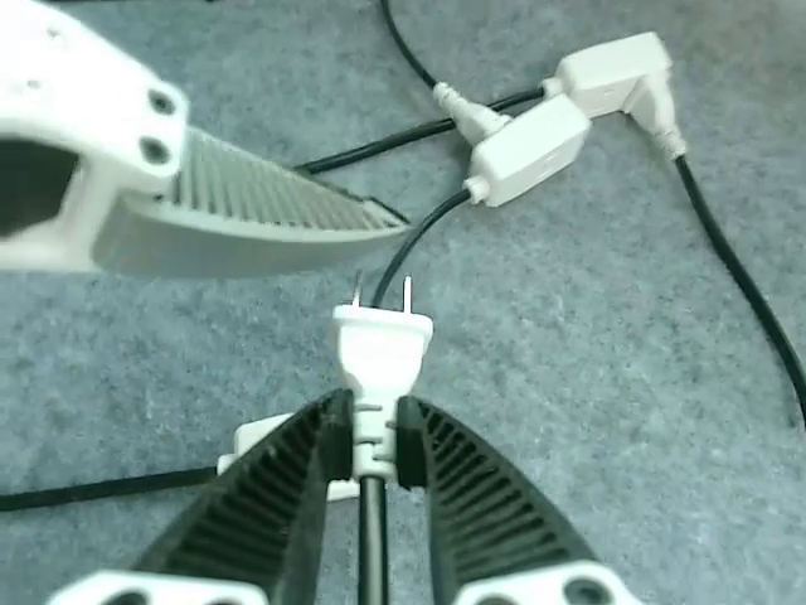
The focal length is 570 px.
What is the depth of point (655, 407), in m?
0.22
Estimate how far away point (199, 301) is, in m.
0.22
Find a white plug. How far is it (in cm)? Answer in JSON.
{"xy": [542, 141], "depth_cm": 22.7}
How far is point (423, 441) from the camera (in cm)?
11.1
